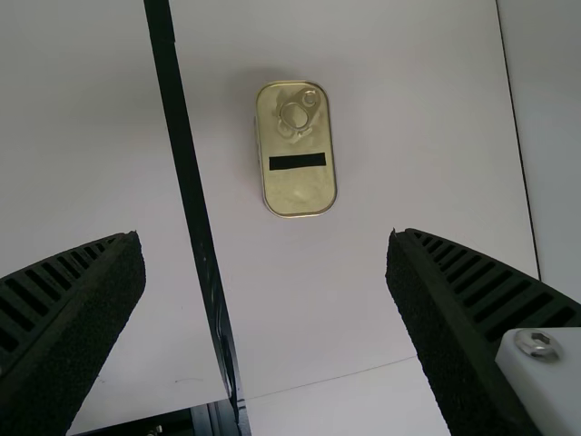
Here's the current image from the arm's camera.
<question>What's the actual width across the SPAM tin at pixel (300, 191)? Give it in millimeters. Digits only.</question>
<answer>55</answer>
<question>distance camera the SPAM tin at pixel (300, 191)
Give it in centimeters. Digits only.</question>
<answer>26.7</answer>
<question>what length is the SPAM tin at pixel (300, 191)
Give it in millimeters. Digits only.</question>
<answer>101</answer>
